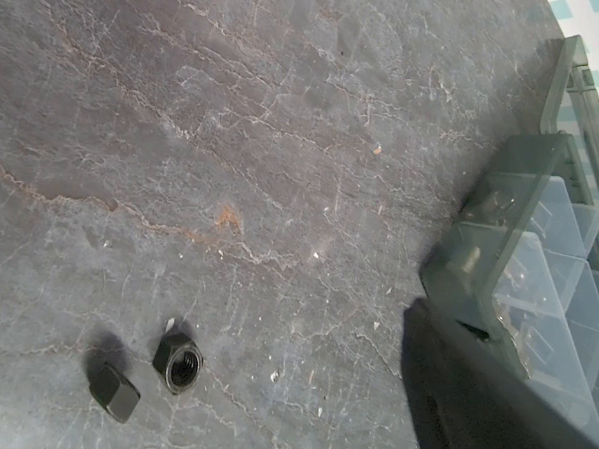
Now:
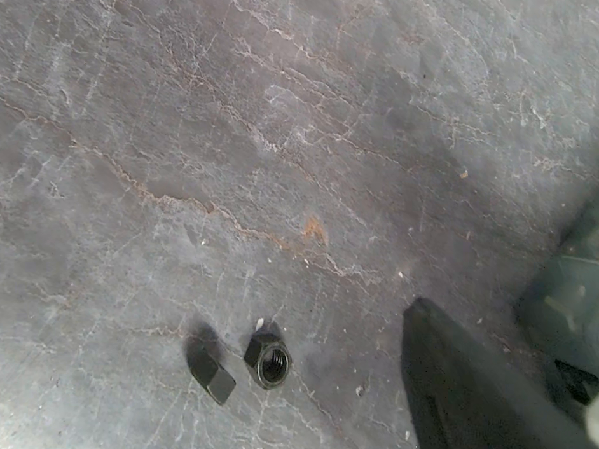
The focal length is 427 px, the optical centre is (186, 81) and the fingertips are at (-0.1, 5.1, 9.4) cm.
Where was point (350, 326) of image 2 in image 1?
[266, 313]
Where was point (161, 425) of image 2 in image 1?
out of view
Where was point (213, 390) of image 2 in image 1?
[114, 408]
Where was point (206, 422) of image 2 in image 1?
[110, 438]
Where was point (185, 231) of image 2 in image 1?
[84, 234]
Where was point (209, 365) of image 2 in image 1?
[109, 382]
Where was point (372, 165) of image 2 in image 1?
[289, 146]
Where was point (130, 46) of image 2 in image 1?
[12, 24]
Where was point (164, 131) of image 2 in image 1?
[57, 122]
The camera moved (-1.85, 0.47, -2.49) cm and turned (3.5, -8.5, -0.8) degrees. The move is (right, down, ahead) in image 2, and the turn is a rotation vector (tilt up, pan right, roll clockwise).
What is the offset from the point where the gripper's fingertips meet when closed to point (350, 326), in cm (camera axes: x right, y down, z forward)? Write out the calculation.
Match in image 1: (266, 313)
Lens distortion: small
With the camera's turn undone = (266, 313) rotated by (-3.5, 8.5, 0.8) degrees = (335, 360)
Disparity in y = 360 - 326 = 34 px
Pixels from centre = 360 - 81 = 279 px
Depth = (focal length · move down - pixels from centre · move ahead) / disparity = (427 · 0.47 - 279 · (-2.49)) / 34 = (200.69 - (-694.71)) / 34 = 895.4 / 34 = 26.3 cm
Right of the camera ≈ 10.2 cm
Down from the camera ≈ 14.1 cm
From the fingertips = (right, down, depth) - fingertips = (10.2, 14.1, 26.3) - (-0.1, 5.1, 9.4) = (10.3, 9.0, 16.9) cm
Between the fingers? no
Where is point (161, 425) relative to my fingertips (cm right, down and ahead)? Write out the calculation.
Match in image 1: out of view, so can't triangulate
Estimated depth ≈ 20.5 cm
Right of the camera ≈ -1.2 cm
Down from the camera ≈ 15.5 cm
From the fingertips = (right, down, depth) - fingertips = (-1.2, 15.5, 20.5) - (-0.1, 5.1, 9.4) = (-1.1, 10.4, 11.1) cm
Between the fingers? no
